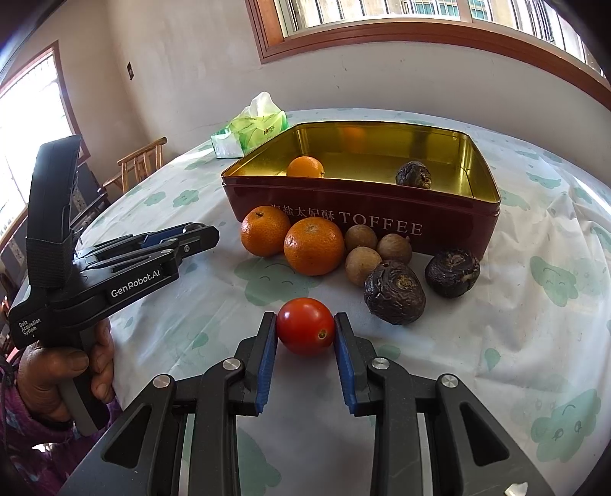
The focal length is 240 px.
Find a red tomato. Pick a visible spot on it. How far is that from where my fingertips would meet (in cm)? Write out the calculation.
Where the fingertips would meet: at (306, 324), depth ≈ 12.9 cm
Red tomato: at (306, 326), depth ≈ 10.1 cm
Ahead = object depth - fingertip depth = 10.1 - 12.9 = -2.8 cm
Right of the fingertips ≈ 0.0 cm
Down from the fingertips ≈ -0.7 cm
Distance = √(ahead² + right² + down²) = √((-2.8)² + 0.0² + (-0.7)²) = 2.9 cm
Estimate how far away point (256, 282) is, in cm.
16.8
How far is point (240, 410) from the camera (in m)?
0.062
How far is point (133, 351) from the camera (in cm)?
13.8
